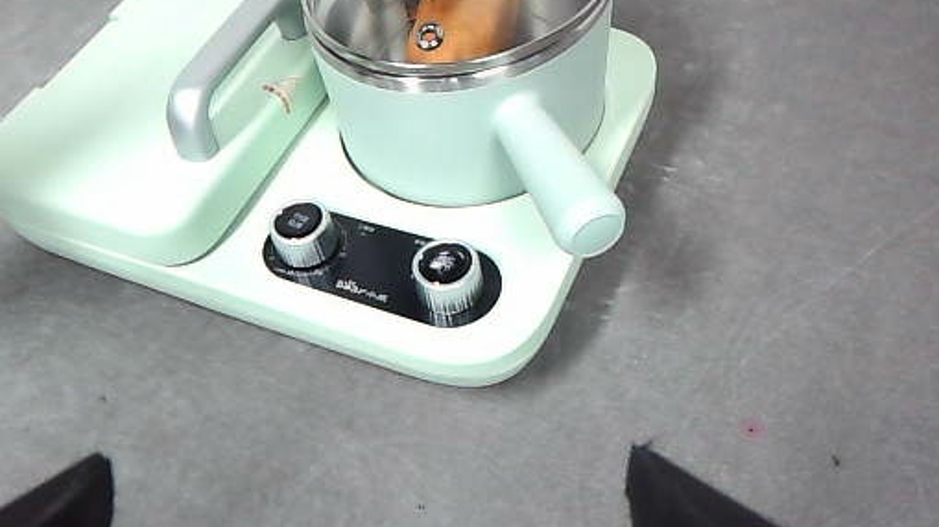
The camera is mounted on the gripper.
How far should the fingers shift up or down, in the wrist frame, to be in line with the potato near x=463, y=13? 4.6 centimetres up
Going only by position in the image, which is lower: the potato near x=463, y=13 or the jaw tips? The jaw tips
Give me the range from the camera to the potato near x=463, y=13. About 41.2 centimetres
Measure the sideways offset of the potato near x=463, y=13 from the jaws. 4.7 centimetres to the right
